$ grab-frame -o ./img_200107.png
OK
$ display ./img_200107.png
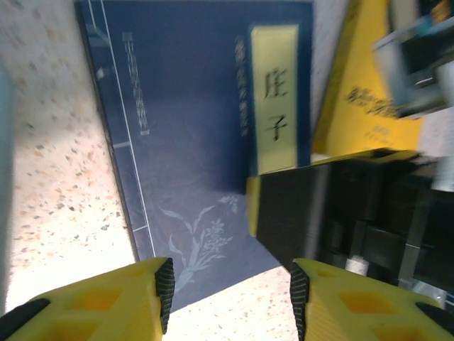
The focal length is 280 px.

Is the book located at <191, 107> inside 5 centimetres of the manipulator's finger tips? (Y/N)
N

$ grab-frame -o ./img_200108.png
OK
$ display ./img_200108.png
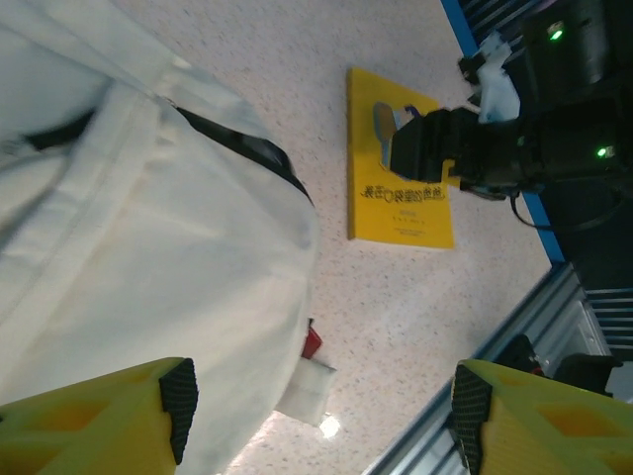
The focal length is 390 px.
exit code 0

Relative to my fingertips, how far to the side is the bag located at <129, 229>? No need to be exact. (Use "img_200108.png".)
Left: 12 centimetres

